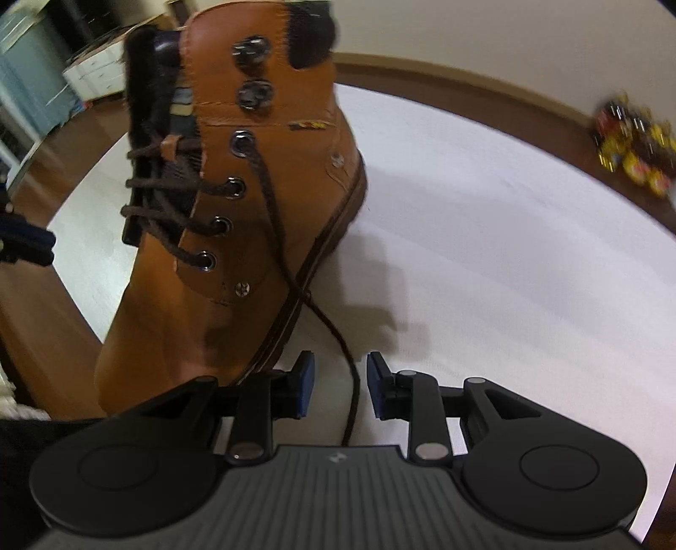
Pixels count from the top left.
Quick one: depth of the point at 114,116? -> I'd estimate 190.6 centimeters.
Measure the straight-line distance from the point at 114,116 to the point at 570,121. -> Around 327.6 centimeters, point to point.
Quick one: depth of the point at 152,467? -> It's roughly 4.6 centimeters from the lens.
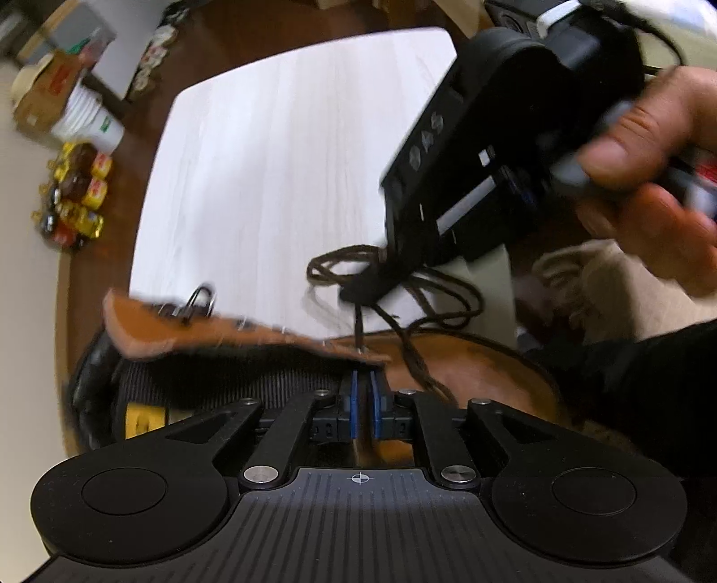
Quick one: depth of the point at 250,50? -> I'd estimate 129.6 centimeters.
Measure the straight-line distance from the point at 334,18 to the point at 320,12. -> Around 13.9 centimeters, point to point.
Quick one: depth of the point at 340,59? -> It's roughly 30.4 centimeters from the lens.
